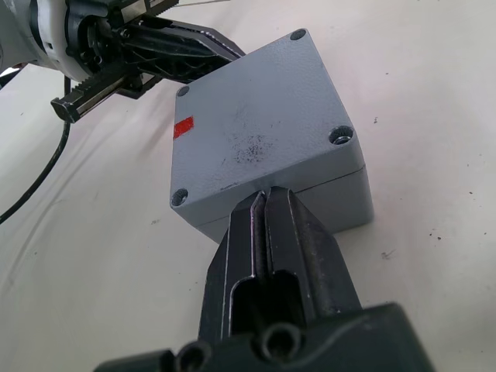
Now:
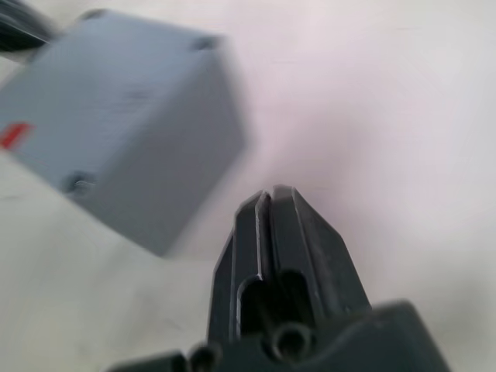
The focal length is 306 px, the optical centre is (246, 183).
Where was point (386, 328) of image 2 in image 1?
on the gripper
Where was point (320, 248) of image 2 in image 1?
on the gripper
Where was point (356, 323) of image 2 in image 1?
on the gripper
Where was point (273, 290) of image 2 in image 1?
on the gripper
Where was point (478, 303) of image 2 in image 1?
out of view
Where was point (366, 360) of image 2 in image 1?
on the gripper
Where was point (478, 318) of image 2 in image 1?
out of view
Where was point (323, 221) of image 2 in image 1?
on the gripper
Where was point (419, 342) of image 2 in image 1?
on the gripper
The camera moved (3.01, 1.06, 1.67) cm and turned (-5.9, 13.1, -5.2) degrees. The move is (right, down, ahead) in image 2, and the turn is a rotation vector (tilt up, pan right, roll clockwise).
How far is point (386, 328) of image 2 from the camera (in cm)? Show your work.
Match in image 1: it moves with the camera, so can't triangulate
Estimated depth ≈ 4.6 cm
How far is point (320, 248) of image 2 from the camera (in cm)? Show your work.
Match in image 1: it moves with the camera, so can't triangulate
Estimated depth ≈ 6.5 cm
